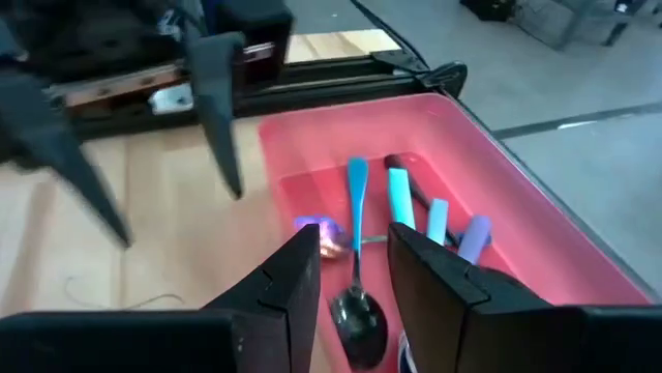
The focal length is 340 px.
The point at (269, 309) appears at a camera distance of 5.8 centimeters.
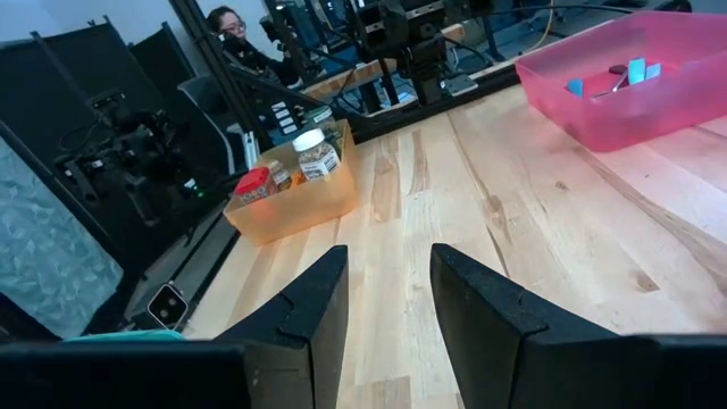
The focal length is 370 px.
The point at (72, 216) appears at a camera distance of 217.5 centimeters.
